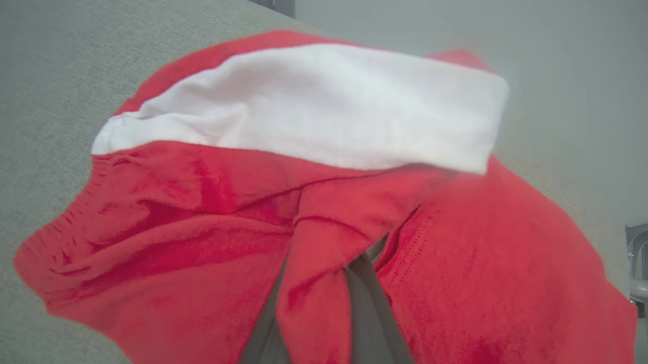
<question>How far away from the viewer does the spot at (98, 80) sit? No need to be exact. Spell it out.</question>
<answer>nineteen centimetres</answer>
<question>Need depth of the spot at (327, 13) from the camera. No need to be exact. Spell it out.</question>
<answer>forty-five centimetres</answer>
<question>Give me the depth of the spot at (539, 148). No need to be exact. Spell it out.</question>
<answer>twenty-one centimetres</answer>
